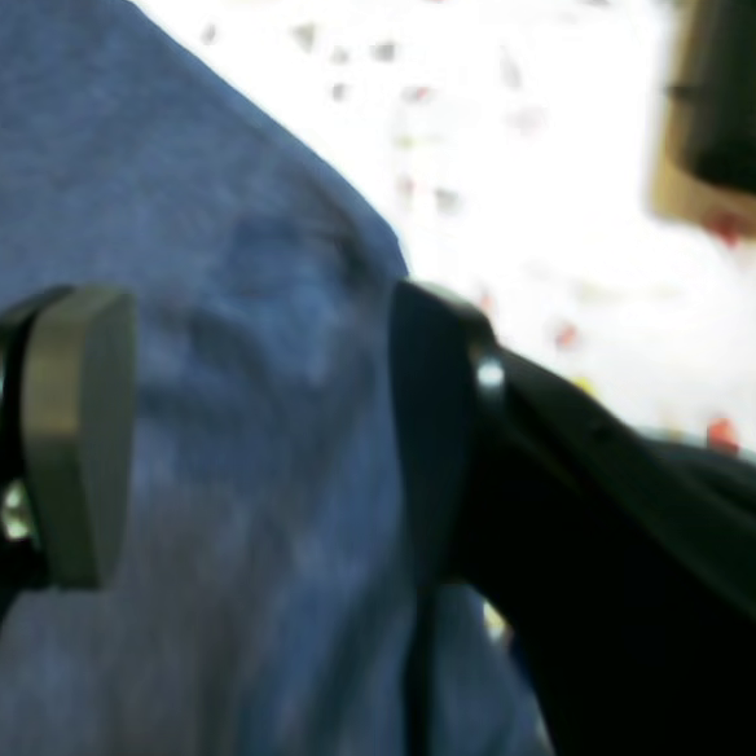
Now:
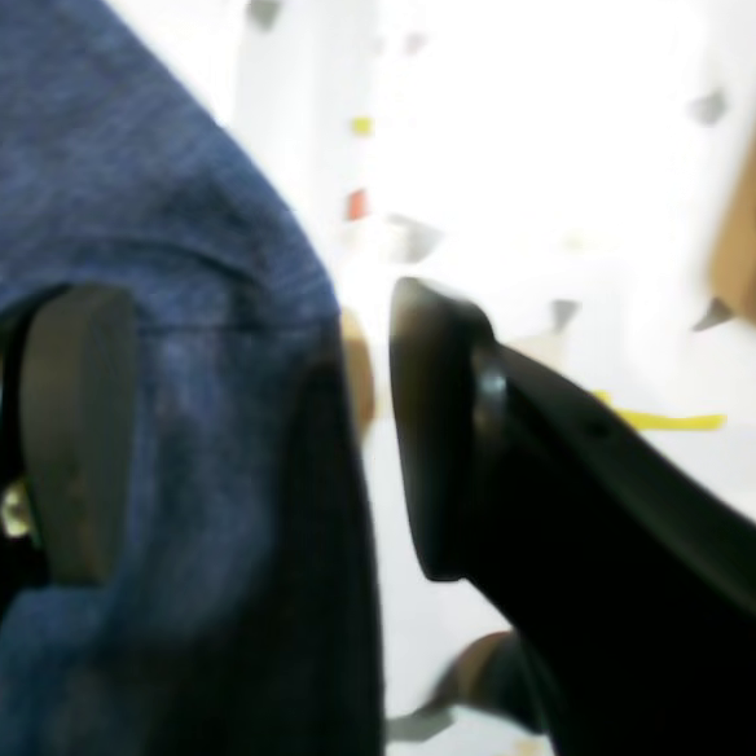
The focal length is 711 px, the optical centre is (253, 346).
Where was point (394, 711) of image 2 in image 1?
hidden
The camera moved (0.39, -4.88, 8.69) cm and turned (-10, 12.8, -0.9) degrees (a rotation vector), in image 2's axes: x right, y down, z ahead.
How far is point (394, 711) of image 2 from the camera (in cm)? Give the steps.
In image 1: hidden, so can't triangulate
Estimated depth ~ 12.8 cm
